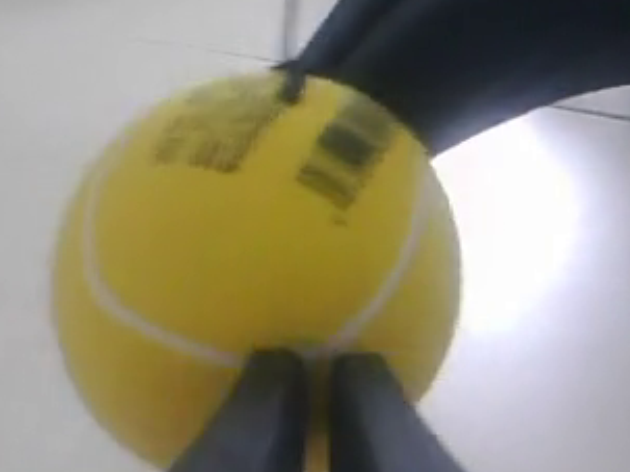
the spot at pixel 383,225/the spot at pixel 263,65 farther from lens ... the spot at pixel 263,65
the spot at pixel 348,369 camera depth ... 11.2 centimetres
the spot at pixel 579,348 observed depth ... 48.1 centimetres
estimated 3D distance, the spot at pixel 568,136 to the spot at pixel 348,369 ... 63.0 centimetres
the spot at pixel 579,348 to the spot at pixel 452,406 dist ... 8.3 centimetres
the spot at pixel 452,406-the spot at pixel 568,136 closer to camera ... the spot at pixel 452,406
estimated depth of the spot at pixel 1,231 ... 53.0 centimetres
